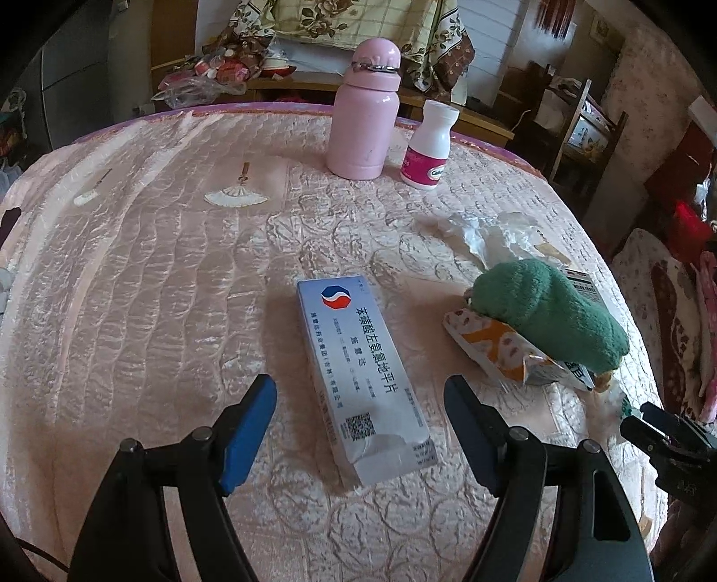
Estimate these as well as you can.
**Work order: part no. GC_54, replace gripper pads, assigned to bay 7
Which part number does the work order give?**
GC_54

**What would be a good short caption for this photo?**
Gripper above a cluttered tabletop

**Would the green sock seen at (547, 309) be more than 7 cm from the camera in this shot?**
yep

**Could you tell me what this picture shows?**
A black two-fingered gripper reaches toward a white medicine box on a cloth-covered table, with a pink flask, a white bottle, a green cloth item and some wrappers nearby.

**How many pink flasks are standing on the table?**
There is one pink flask.

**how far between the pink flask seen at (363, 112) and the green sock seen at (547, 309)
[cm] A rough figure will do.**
approx. 24 cm

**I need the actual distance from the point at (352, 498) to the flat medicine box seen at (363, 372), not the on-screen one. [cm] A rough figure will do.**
approx. 7 cm

